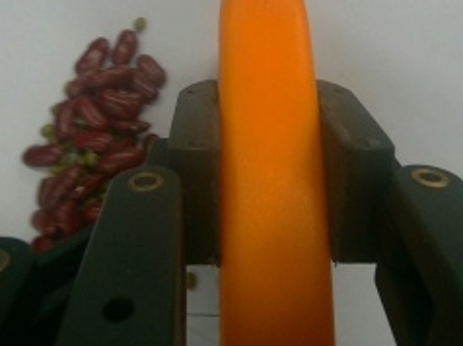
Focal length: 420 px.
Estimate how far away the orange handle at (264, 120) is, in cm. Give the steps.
Physical span: about 1.8 cm
Edge pixels: (222, 120), (318, 120)
Apparent span = 318 - 222 = 96 px
Depth = focal length * physical span / apparent span = 420 * 1.8 / 96 = 7.9 cm
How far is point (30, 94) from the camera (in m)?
0.16
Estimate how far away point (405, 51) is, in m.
0.18
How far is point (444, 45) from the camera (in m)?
0.19
